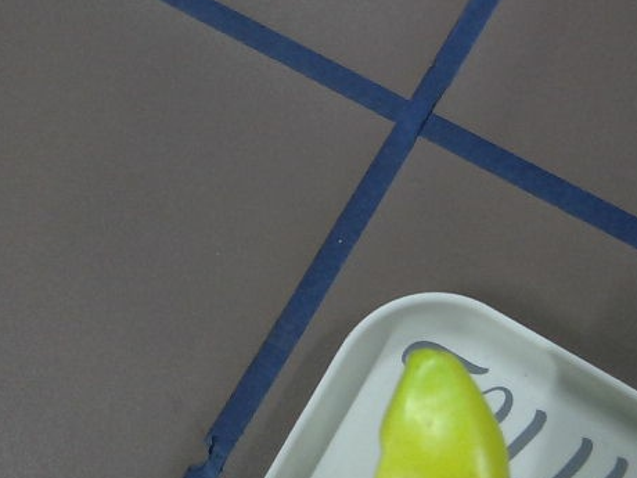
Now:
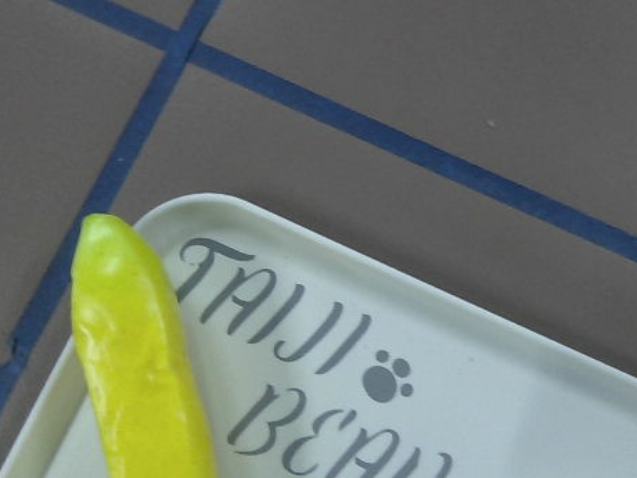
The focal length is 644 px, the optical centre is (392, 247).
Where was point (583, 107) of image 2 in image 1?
out of view
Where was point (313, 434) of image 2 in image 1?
out of view
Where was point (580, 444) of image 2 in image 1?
out of view
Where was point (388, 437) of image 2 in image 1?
out of view
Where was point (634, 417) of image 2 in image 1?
out of view
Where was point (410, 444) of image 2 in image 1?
out of view
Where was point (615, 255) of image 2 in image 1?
out of view
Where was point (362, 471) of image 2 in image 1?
out of view
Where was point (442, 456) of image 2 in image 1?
out of view
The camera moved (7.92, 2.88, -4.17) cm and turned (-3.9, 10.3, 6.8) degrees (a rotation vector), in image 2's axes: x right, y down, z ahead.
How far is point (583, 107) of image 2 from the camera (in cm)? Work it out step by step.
Match in image 1: out of view, so can't triangulate
Depth by eye ≈ 27.9 cm
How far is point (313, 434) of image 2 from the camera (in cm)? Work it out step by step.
Match in image 1: out of view, so can't triangulate
Depth by eye ≈ 25.1 cm
